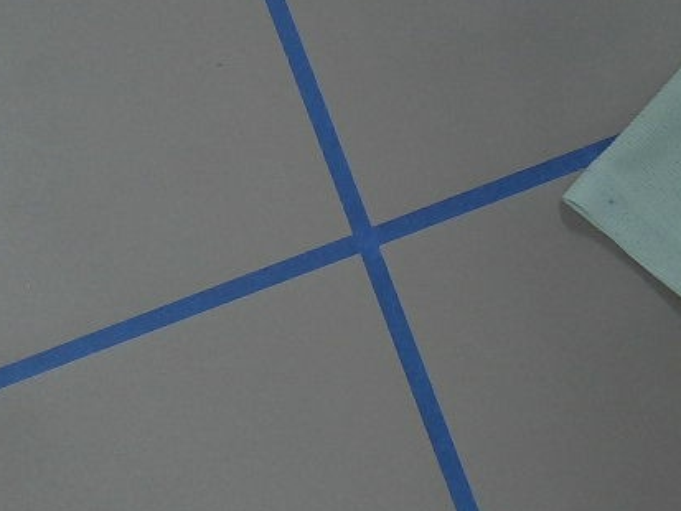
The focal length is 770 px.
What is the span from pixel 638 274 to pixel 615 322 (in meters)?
0.026

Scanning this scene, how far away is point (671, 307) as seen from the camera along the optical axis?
363 millimetres

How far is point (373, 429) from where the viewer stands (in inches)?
14.54

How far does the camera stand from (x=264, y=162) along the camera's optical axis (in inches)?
15.25

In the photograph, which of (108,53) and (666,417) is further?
(108,53)

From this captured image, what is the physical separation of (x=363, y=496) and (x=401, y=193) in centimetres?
14.8

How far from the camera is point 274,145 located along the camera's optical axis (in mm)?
388

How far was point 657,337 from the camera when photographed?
362 millimetres

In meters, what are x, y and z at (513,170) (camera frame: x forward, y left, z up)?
(0.376, -0.085, 0.042)

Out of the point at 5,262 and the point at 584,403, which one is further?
the point at 5,262

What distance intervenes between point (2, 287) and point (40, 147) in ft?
0.244

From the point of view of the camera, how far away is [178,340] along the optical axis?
0.382 metres

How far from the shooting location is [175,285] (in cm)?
38.5

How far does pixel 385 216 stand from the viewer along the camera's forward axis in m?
0.379

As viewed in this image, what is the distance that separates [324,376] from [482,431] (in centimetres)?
8.0

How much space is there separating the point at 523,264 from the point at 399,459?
11.1cm

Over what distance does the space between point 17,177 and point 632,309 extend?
1.033 feet

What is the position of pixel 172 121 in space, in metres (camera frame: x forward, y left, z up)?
(0.394, 0.086, 0.069)

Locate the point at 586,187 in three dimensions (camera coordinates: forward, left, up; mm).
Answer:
(365, -118, 33)

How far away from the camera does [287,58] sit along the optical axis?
1.286 ft
